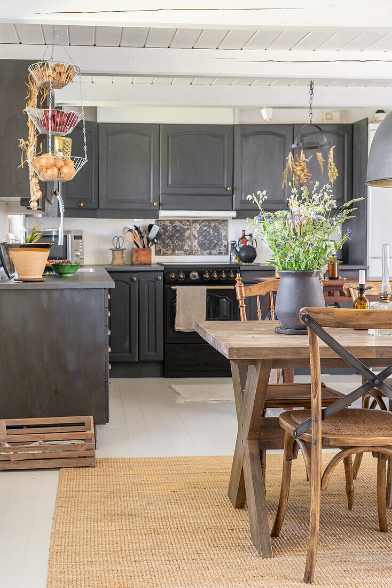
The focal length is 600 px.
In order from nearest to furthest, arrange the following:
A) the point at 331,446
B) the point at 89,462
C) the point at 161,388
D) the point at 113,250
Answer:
the point at 331,446 < the point at 89,462 < the point at 161,388 < the point at 113,250

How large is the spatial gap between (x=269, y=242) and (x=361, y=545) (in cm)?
121

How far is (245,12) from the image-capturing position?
3.38 m

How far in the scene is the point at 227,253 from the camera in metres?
6.38

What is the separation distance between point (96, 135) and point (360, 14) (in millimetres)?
3009

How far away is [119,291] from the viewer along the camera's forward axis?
5.52m

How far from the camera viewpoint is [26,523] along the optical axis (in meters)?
2.43

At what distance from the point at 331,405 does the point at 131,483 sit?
129 centimetres

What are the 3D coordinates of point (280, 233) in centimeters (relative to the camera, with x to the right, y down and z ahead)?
(34, -24, 241)

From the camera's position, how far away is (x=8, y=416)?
3.55 meters

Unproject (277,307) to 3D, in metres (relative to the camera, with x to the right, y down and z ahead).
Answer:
(0.34, 0.05, 2.47)

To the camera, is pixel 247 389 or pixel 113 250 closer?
pixel 247 389

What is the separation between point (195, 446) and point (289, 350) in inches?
62.6

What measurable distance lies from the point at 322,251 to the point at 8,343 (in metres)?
2.02

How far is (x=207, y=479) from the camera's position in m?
2.89

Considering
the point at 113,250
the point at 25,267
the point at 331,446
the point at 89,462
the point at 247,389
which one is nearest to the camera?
the point at 331,446

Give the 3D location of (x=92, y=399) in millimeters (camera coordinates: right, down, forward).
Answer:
(-628, 638, 3625)

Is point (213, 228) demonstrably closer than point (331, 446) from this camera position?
No

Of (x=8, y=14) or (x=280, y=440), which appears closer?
(x=280, y=440)

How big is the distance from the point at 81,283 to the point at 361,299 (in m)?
1.74

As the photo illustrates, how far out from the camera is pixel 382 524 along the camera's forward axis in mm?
2344

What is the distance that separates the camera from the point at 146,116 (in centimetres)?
591

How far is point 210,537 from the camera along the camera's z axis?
7.52 feet
